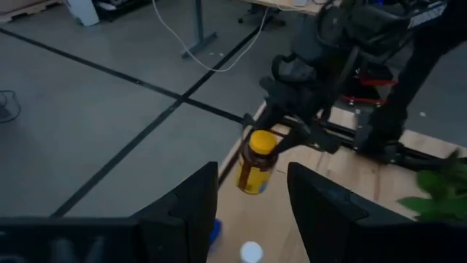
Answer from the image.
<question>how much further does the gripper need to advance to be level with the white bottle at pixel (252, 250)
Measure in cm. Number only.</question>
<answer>23.5</answer>
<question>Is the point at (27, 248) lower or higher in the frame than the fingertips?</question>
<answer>lower</answer>
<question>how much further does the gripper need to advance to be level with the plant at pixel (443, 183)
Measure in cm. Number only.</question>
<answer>13.2</answer>
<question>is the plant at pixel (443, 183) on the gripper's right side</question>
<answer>yes</answer>
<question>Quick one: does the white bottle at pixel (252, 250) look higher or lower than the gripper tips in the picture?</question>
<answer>lower</answer>
